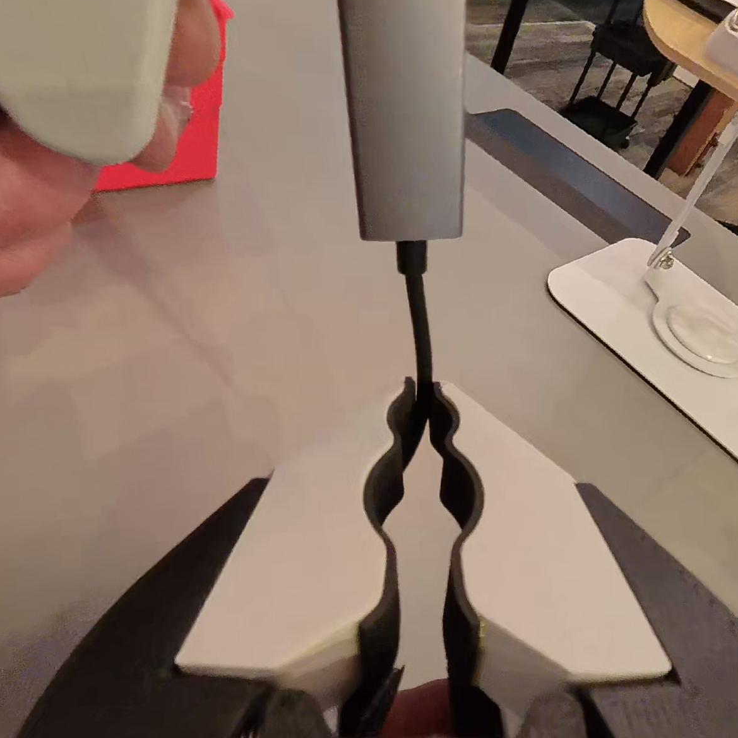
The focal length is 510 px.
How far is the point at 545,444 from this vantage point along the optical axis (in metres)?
0.289

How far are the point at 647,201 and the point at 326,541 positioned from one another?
58.3 centimetres

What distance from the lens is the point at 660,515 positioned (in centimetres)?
26.8

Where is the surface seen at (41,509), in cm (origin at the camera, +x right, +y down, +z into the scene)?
(-13.2, 5.9, 21.8)

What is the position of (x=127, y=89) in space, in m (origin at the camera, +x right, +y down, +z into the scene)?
(-0.035, -0.041, 0.088)

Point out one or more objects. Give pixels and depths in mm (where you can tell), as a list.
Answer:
- hub [407,91]: 99 mm
- red bin [196,128]

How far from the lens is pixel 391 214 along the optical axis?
4.35 inches

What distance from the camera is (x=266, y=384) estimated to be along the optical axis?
0.928 feet

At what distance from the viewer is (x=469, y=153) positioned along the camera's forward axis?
0.516 m

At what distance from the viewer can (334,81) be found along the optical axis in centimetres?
55.6

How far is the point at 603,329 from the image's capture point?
1.209 feet

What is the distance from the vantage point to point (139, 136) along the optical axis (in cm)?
9.3

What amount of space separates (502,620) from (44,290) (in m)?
0.309
